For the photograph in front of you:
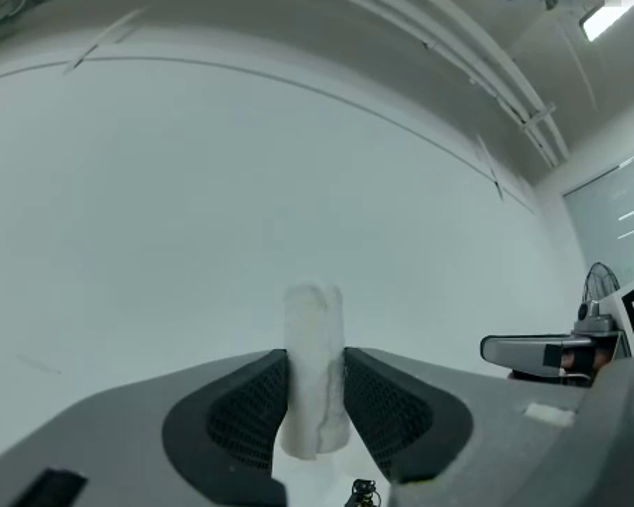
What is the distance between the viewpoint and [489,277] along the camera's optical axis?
2.657ft

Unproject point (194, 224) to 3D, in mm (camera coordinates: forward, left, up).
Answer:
(470, 299, 69)

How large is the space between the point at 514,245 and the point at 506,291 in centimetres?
42.2

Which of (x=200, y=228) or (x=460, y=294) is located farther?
(x=460, y=294)

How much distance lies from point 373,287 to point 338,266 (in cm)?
12.1

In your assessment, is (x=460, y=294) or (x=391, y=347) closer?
(x=391, y=347)

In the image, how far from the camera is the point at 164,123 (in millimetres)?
508

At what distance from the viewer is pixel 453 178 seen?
0.962 metres

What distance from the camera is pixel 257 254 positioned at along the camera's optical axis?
0.505 meters

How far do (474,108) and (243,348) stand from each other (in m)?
2.707

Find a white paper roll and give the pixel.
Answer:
[316, 363]

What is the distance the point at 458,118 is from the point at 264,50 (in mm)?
1632

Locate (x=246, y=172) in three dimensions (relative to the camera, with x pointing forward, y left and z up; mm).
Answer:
(561, 203, 231)

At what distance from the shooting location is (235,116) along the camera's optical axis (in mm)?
605

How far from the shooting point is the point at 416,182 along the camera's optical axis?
2.693 feet

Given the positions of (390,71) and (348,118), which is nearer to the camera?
(348,118)

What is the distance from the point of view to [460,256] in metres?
0.773

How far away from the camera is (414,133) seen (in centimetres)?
96.8
